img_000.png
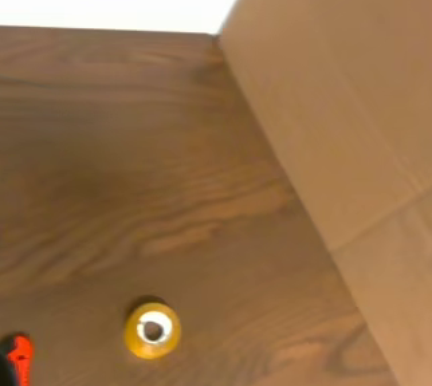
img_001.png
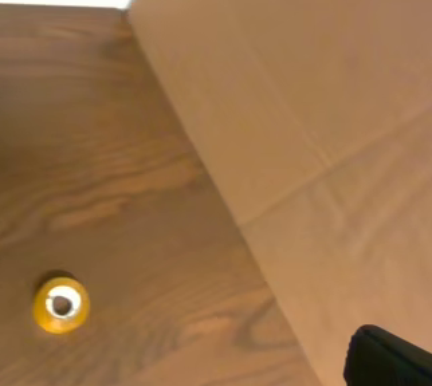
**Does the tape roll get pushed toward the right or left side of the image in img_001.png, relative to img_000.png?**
left

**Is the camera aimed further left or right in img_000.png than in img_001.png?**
left

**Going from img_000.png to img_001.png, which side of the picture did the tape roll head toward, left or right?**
left

